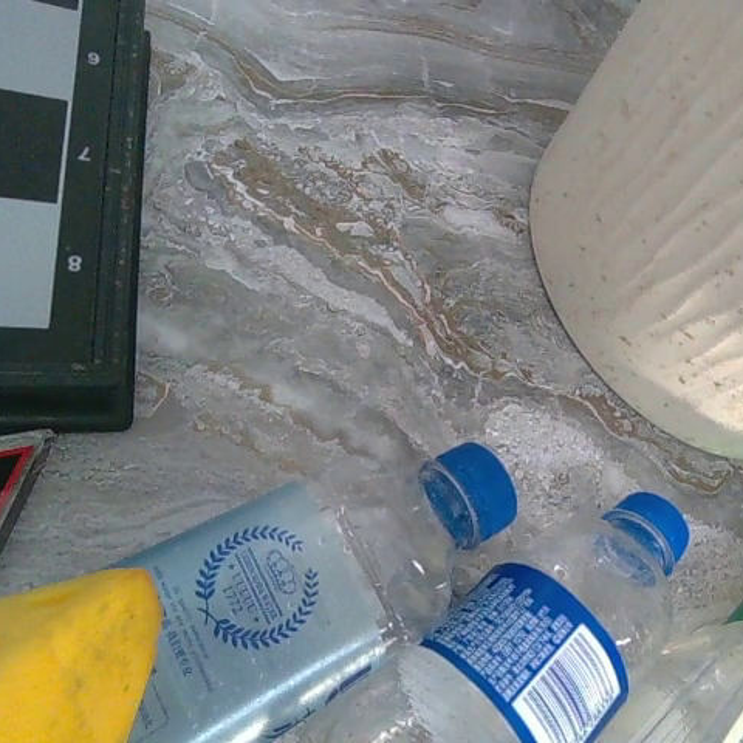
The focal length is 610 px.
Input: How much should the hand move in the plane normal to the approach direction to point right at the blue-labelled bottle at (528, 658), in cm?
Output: 1.9 cm to the right, 7.0 cm down
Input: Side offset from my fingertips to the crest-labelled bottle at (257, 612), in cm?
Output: 4.8 cm to the left
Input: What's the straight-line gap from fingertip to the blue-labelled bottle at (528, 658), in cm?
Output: 8.6 cm
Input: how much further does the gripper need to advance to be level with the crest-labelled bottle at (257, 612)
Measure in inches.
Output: 1.4 in
